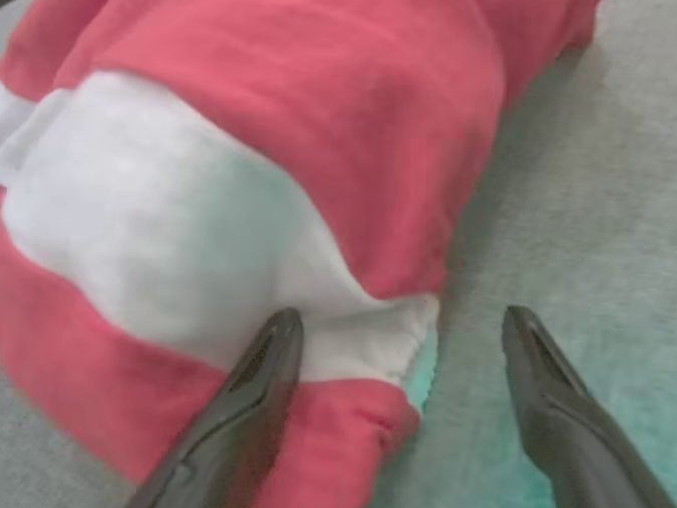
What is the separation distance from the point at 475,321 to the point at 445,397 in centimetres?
2.1

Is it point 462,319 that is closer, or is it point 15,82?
point 462,319

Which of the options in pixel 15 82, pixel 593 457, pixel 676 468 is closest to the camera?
pixel 593 457

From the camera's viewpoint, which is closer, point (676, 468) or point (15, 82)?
point (676, 468)

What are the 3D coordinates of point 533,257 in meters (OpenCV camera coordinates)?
(0.051, 0.001, 0.125)

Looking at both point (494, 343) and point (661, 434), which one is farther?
point (494, 343)

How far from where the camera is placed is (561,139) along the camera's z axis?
0.479 feet

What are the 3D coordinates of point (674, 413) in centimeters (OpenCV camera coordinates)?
(6.9, 3.3, 9.3)

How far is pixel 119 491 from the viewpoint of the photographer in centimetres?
13.1

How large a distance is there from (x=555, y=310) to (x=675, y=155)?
6.1 centimetres

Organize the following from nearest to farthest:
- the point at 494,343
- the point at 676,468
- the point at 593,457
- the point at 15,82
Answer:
1. the point at 593,457
2. the point at 676,468
3. the point at 494,343
4. the point at 15,82

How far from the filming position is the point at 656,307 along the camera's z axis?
0.11m

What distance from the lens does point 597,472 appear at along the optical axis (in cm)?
6.2

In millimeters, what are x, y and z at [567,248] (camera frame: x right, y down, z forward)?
(59, -2, 123)

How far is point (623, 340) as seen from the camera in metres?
0.10

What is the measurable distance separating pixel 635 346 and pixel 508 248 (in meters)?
0.04

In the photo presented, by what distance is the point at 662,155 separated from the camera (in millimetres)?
131

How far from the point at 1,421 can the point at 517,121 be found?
0.19 metres

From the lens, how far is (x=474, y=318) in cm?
12.1

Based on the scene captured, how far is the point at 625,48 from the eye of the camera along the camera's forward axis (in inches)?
6.46

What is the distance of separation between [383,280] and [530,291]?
46mm

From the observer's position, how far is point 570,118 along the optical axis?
0.15 meters
